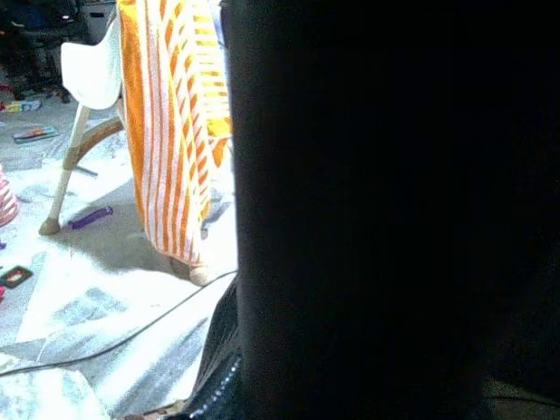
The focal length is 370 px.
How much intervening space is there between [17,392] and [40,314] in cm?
22.9

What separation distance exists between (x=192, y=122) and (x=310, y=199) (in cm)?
106.0

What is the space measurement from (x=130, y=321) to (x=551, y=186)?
1.140 metres

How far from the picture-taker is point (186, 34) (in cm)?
94.8

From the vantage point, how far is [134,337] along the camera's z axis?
1.000m

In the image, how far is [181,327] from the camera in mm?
1029

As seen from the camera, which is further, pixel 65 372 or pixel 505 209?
pixel 65 372

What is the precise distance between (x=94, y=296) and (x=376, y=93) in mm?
1241

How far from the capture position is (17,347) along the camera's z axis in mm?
968

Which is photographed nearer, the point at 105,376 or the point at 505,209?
the point at 505,209

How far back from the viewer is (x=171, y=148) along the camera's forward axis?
100.7 cm

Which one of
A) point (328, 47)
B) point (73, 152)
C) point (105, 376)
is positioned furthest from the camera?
point (73, 152)

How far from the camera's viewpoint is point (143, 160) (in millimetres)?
1033

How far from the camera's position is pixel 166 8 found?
2.891 ft

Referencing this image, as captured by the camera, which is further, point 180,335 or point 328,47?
point 180,335

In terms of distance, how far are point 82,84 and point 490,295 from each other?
115.1 cm

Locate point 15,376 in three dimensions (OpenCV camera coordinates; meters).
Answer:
(-0.650, 0.410, 0.908)

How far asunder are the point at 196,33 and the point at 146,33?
15.6 cm

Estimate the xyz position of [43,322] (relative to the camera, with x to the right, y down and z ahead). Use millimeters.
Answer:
(-667, 316, 1033)

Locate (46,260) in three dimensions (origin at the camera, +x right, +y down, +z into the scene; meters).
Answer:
(-0.782, 0.170, 1.226)

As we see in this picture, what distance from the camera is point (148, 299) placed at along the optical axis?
3.628ft

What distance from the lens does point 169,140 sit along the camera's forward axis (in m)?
0.997

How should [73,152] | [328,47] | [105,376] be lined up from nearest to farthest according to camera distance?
1. [328,47]
2. [105,376]
3. [73,152]
